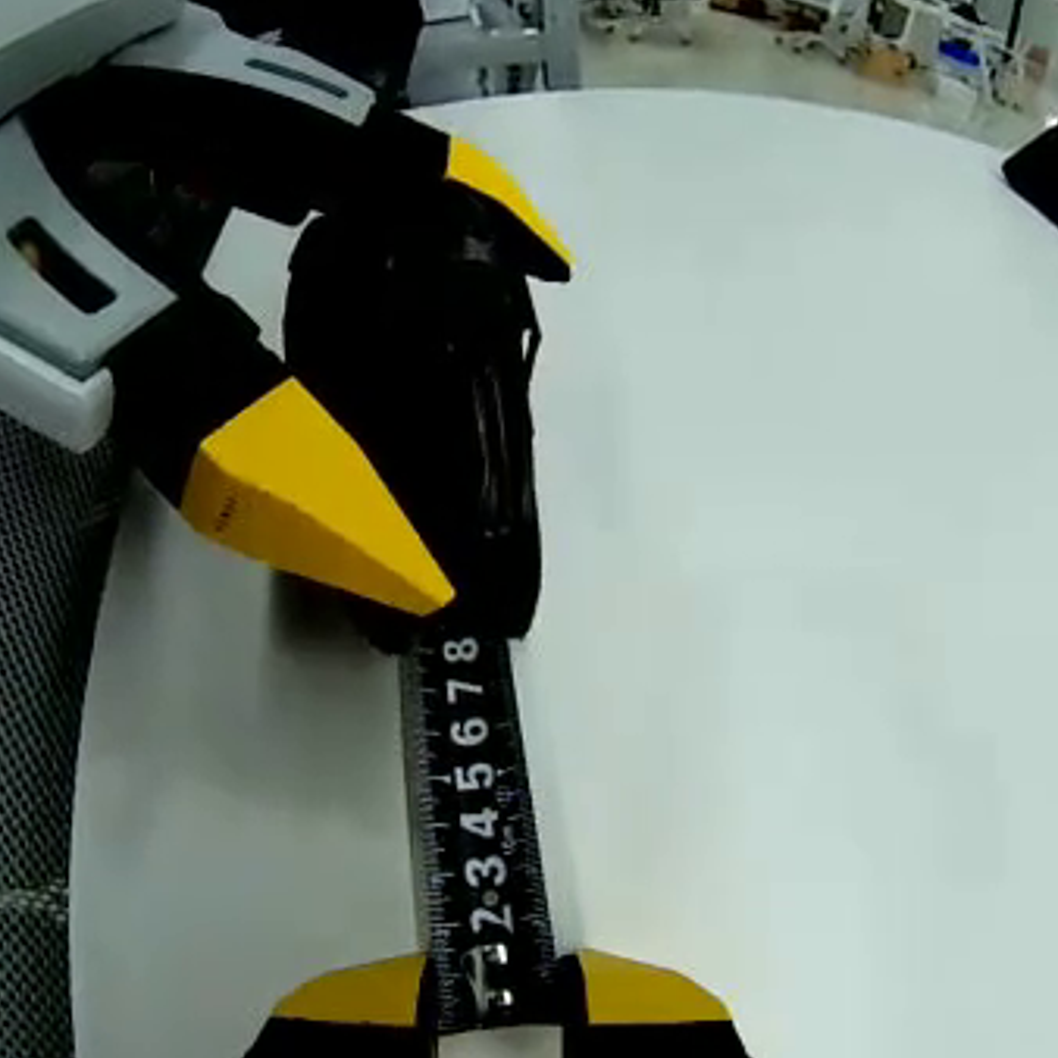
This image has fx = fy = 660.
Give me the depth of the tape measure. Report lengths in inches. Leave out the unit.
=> 4.2
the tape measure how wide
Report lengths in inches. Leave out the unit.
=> 0.9
